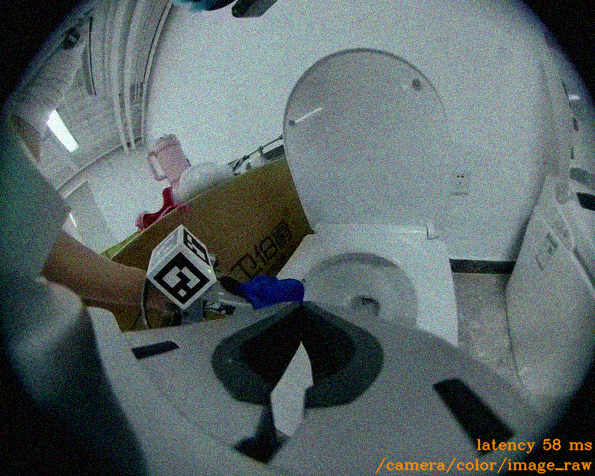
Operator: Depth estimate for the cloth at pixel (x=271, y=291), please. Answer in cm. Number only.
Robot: 24.5
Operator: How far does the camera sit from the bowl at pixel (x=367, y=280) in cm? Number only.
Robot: 38.1
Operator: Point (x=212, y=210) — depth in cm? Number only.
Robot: 29.7
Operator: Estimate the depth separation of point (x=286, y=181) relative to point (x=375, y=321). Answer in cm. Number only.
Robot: 42.7
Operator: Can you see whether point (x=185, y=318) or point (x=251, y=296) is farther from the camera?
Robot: point (x=251, y=296)
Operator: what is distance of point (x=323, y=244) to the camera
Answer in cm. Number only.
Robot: 36.5
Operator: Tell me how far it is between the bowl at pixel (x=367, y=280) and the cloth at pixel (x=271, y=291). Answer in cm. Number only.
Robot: 28.8
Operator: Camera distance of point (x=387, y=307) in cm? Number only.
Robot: 32.2
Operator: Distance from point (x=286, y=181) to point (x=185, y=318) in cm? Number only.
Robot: 47.9
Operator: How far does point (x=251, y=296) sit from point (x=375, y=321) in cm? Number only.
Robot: 21.5
